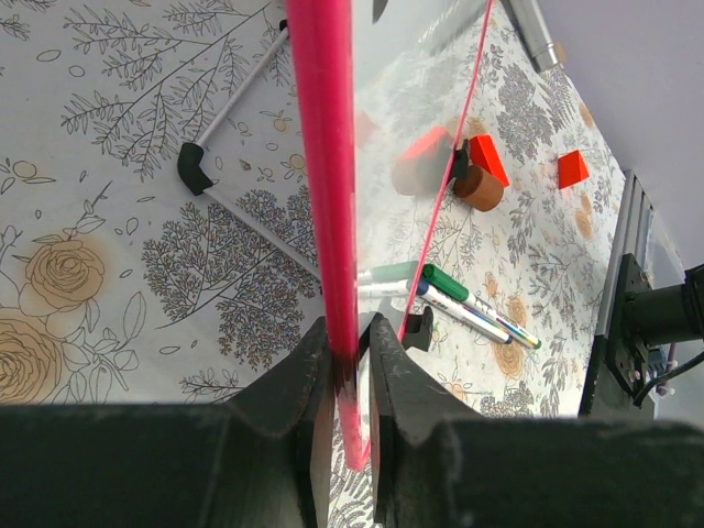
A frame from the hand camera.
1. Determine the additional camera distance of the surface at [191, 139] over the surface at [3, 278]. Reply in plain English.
Along the optical axis, the surface at [191, 139] is offset behind the surface at [3, 278] by 2.7 inches.
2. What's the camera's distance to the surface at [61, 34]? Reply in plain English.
From the lens, the surface at [61, 34] is about 8.3 inches away.
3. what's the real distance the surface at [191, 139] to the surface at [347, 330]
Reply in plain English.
From the surface at [191, 139] to the surface at [347, 330] it is 7.0 inches.
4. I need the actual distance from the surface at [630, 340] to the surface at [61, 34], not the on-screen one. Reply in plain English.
In the real scene, the surface at [630, 340] and the surface at [61, 34] are separated by 22.3 inches, point to point.
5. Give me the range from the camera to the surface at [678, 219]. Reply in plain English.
The surface at [678, 219] sits 30.0 inches from the camera.
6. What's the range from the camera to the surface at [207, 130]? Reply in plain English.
In this image, the depth of the surface at [207, 130] is roughly 9.7 inches.
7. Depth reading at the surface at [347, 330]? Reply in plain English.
The z-distance from the camera to the surface at [347, 330] is 4.1 inches.
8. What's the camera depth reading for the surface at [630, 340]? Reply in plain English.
In camera coordinates, the surface at [630, 340] has a depth of 20.3 inches.
